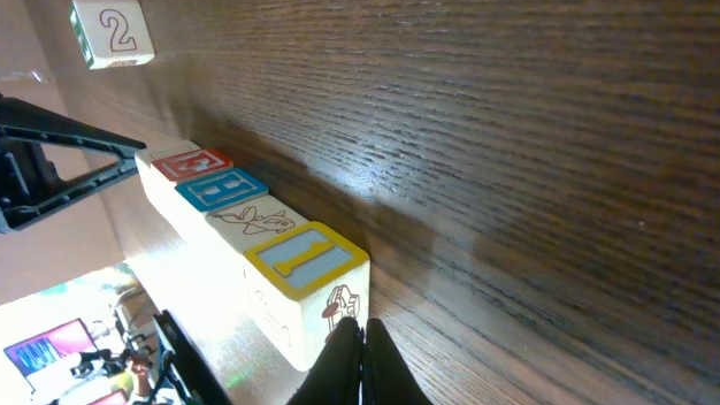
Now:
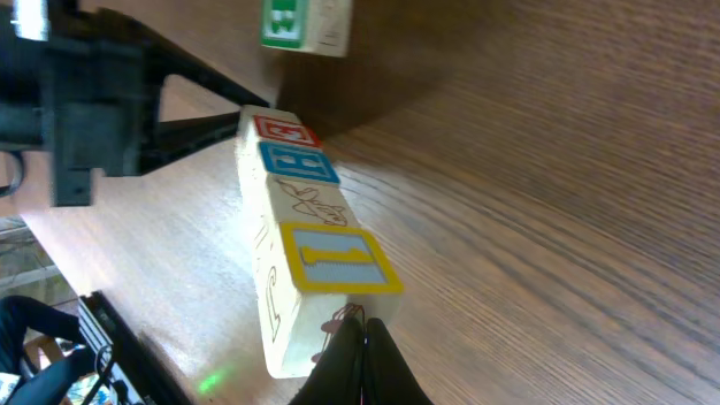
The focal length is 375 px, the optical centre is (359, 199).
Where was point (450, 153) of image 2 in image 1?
[218, 112]
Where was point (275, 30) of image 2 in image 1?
[85, 53]
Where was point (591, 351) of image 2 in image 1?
hidden
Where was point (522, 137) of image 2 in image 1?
[236, 75]
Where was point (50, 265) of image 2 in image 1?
hidden
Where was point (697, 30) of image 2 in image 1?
out of view
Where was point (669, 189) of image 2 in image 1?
[313, 79]
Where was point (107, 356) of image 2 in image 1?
[170, 360]
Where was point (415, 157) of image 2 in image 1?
[208, 125]
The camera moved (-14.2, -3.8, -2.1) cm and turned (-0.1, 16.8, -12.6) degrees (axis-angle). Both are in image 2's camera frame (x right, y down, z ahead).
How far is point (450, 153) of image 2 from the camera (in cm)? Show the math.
Same point in image 1: (218, 112)
Lens distortion: small
Without the rotation = (218, 112) rotated by (0.1, -16.8, 12.6) degrees = (102, 50)
Disparity in x = 102 - 450 = -348 px
Pixels from centre = 102 - 359 = -257 px
Depth = (focal length * move right - pixels from centre * move ahead) / disparity = (375 * (-14.2) - (-257) * (-2.1)) / (-348) = (-5325 - 539.7) / (-348) = -5864.7 / (-348) = 16.9 cm
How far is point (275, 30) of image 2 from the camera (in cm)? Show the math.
Same point in image 1: (85, 53)
Lens distortion: small
Without the rotation = (85, 53) rotated by (0.1, -16.8, 12.6) degrees = (-78, -83)
Disparity in x = -78 - 275 = -353 px
Pixels from centre = -78 - 359 = -437 px
Depth = (focal length * move right - pixels from centre * move ahead) / disparity = (375 * (-14.2) - (-437) * (-2.1)) / (-353) = (-5325 - 917.7) / (-353) = -6242.7 / (-353) = 17.7 cm
